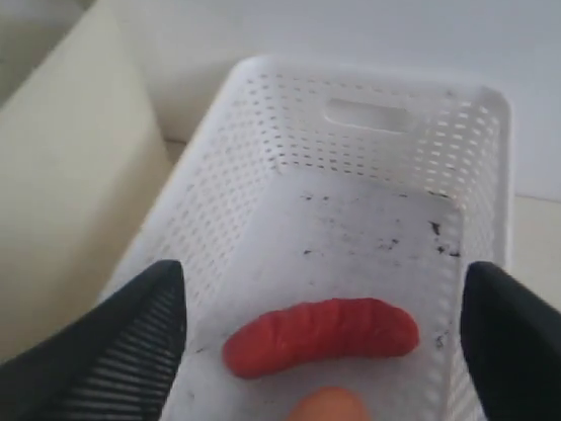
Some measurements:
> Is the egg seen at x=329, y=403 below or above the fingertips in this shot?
below
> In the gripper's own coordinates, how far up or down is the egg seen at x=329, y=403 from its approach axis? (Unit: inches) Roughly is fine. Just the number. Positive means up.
-4
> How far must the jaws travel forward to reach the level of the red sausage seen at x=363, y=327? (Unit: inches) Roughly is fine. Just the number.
4
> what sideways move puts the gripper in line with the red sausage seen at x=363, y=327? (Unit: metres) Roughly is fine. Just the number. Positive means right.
+0.02
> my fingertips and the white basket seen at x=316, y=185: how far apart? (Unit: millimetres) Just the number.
202
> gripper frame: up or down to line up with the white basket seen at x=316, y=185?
down
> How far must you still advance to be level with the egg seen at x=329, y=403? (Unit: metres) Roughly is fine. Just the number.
0.07
